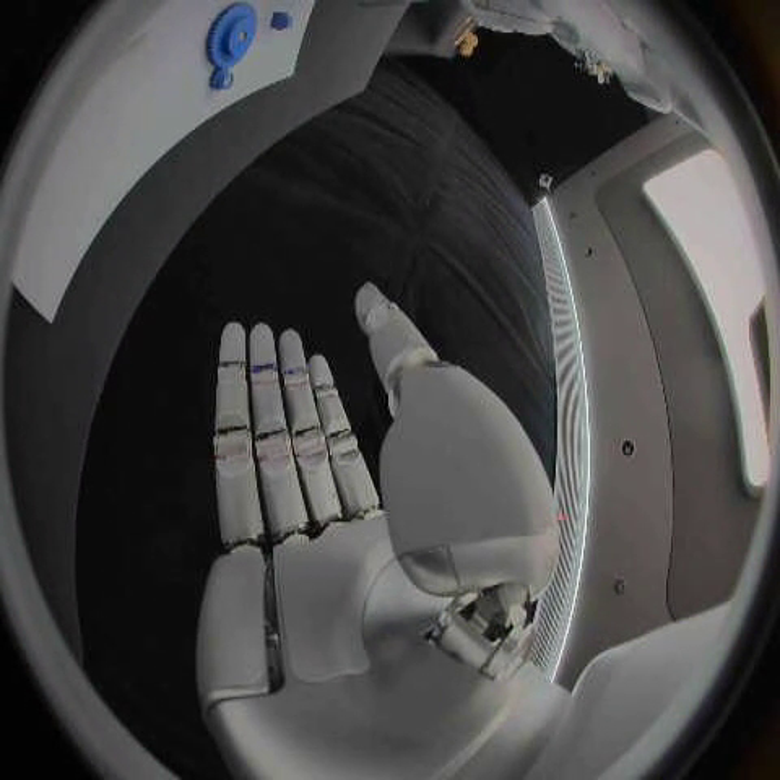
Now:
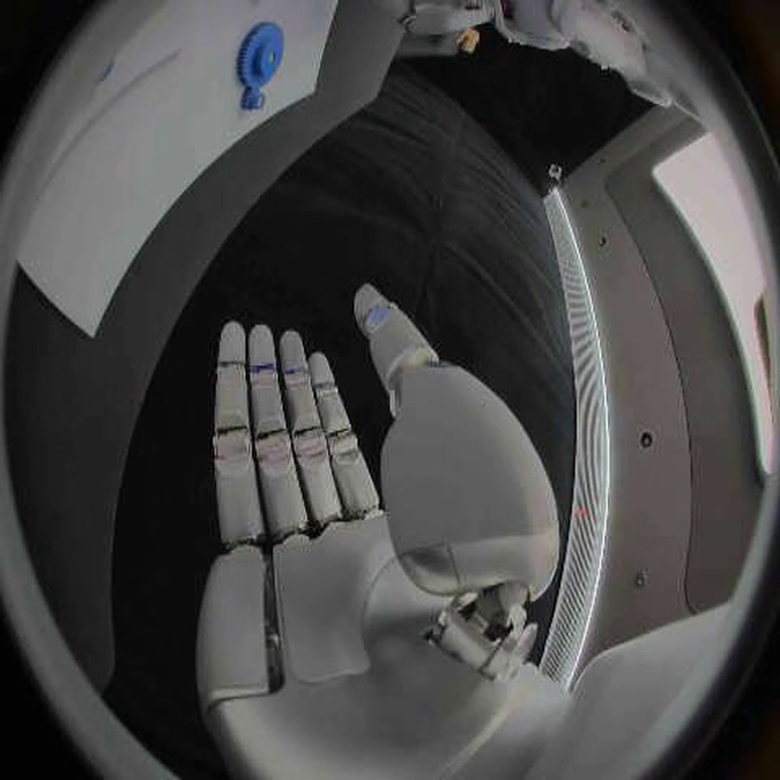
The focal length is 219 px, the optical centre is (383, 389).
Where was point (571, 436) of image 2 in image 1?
[552, 442]
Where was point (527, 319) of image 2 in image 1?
[510, 324]
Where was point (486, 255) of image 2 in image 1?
[471, 258]
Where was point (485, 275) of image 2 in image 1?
[468, 277]
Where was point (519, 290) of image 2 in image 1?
[503, 294]
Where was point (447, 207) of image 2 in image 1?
[433, 207]
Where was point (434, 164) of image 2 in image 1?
[422, 164]
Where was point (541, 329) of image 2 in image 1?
[525, 334]
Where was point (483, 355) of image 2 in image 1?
[464, 358]
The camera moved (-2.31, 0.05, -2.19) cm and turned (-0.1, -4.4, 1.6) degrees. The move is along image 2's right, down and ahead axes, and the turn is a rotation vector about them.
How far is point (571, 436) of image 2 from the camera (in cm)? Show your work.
Same point in image 1: (552, 442)
Lens distortion: too large to triangulate
Depth ≈ 102.7 cm
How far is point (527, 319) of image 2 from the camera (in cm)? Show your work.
Same point in image 1: (510, 324)
Lens distortion: too large to triangulate
Depth ≈ 102.0 cm
